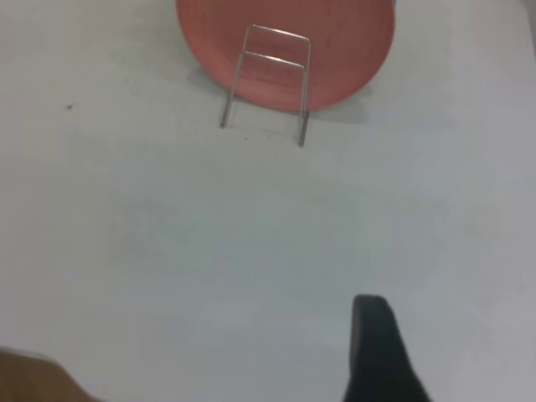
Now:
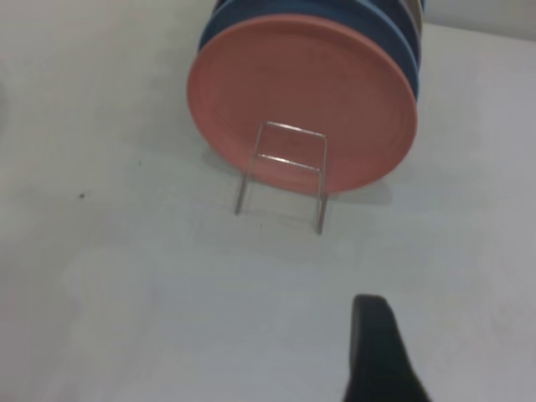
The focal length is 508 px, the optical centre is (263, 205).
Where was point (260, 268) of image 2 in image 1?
[245, 175]
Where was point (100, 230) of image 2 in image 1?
[88, 138]
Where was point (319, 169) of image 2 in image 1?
[301, 86]
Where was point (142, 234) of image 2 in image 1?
[130, 142]
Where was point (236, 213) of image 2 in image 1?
[221, 126]
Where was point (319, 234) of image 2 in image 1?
[301, 146]
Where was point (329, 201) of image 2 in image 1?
[310, 119]
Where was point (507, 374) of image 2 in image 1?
[475, 268]
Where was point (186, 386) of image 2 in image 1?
[175, 274]
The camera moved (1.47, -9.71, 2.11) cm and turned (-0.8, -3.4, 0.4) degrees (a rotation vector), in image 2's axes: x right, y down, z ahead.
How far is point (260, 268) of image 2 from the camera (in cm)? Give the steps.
Match in image 1: (245, 175)
Lens distortion: small
Without the rotation = (245, 175) rotated by (0.8, 3.4, -0.4) degrees = (275, 168)
Disparity in y = 168 − 268 = -100 px
Pixels from centre = 168 − 205 = -37 px
Depth = (focal length × move down − pixels from centre × move ahead) ÷ disparity = (508 × (-9.71) − (-37) × 2.11) ÷ (-100) = (-4932.68 − (-78.07)) ÷ (-100) = -4854.61 ÷ (-100) = 48.5 cm
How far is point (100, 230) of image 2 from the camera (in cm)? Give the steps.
Match in image 1: (88, 138)
Lens distortion: small
Without the rotation = (88, 138) rotated by (0.8, 3.4, -0.4) degrees = (120, 133)
Disparity in y = 133 − 230 = -97 px
Pixels from centre = 133 − 205 = -72 px
Depth = (focal length × move down − pixels from centre × move ahead) ÷ disparity = (508 × (-9.71) − (-72) × 2.11) ÷ (-97) = (-4932.68 − (-151.92)) ÷ (-97) = -4780.76 ÷ (-97) = 49.3 cm
